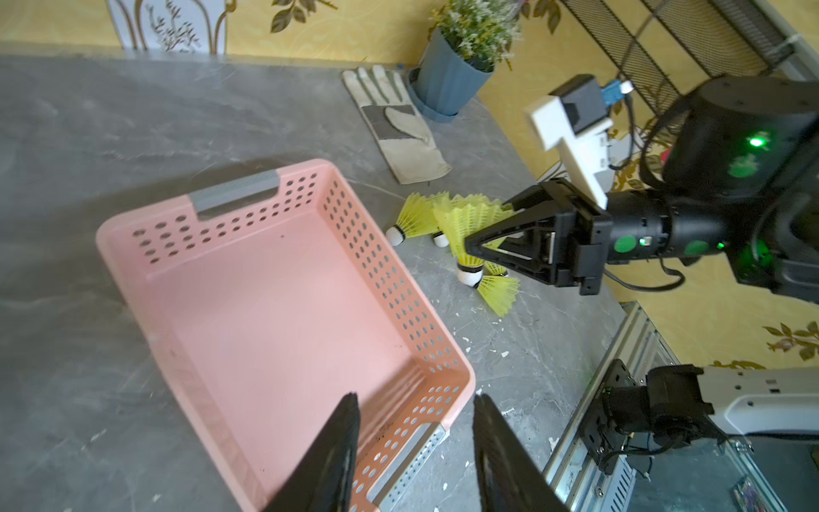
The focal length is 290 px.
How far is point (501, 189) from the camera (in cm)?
62.8
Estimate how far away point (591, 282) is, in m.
0.209
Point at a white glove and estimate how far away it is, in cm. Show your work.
Location: (399, 129)
Opposite edges: (366, 69), (427, 180)
Apparent size = √((427 - 366)² + (180 - 69)²) = 127 px
Actual size ≈ 25.0 cm
Depth = focal length × actual size / apparent size = 290 × 25.0 / 127 = 57.1 cm
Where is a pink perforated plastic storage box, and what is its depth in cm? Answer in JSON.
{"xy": [286, 313], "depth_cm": 32.1}
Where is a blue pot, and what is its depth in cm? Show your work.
Location: (448, 82)
Opposite edges: (421, 64), (467, 101)
Apparent size = √((467 - 421)² + (101 - 64)²) = 59 px
Actual size ≈ 11.5 cm
Depth = focal length × actual size / apparent size = 290 × 11.5 / 59 = 56.5 cm
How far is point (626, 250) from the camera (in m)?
0.209
